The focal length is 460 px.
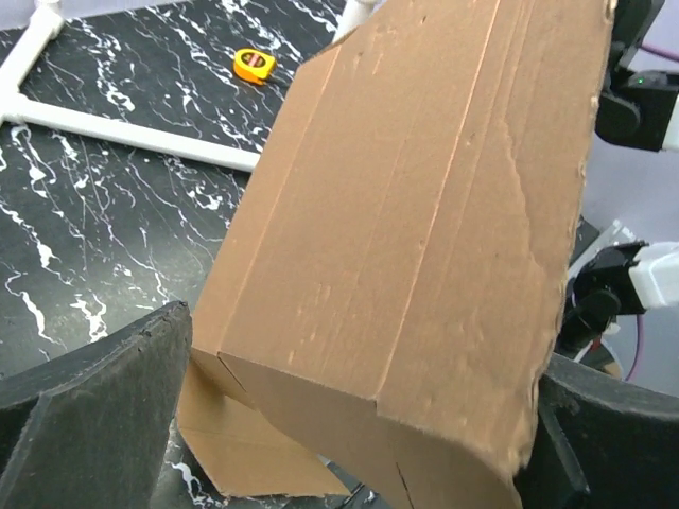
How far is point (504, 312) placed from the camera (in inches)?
3.77

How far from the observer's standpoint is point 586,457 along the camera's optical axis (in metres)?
0.072

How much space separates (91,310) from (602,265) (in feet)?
1.824

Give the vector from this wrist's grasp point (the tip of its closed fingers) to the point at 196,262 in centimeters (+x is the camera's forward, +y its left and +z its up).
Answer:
(36.6, 15.4, 1.0)

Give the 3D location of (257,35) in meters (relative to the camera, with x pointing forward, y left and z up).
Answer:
(0.780, 0.141, 0.375)

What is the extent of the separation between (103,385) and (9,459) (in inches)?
1.07

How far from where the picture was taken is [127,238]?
503mm

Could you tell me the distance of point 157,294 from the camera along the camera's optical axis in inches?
18.92

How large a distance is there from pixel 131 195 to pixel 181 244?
0.291ft

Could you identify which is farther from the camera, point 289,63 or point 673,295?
point 289,63

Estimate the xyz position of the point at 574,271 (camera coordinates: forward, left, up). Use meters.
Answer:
(0.712, -0.359, -0.027)

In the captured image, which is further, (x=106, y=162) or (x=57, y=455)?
(x=106, y=162)

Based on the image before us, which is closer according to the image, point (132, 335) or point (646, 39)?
point (132, 335)

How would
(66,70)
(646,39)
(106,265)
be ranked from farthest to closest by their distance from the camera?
(646,39) → (66,70) → (106,265)

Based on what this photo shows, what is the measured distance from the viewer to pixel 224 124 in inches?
25.36

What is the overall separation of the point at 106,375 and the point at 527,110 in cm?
11.8

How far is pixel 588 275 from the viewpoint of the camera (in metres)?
0.544

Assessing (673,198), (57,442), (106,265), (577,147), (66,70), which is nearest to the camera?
(57,442)

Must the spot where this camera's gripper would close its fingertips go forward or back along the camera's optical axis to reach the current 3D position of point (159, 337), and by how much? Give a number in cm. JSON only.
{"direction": "back", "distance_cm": 2.8}

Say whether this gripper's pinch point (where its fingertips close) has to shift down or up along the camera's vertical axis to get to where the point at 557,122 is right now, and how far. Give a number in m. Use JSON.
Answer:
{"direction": "up", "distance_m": 0.050}

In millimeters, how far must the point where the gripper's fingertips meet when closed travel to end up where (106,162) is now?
502

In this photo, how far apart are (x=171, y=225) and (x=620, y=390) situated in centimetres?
51.6

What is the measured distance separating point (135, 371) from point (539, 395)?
8.7cm

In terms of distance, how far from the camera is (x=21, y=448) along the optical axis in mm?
65

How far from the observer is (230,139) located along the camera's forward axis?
633mm

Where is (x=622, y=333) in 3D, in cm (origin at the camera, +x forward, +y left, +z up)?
(66.9, -40.7, -11.4)

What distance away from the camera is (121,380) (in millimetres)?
97
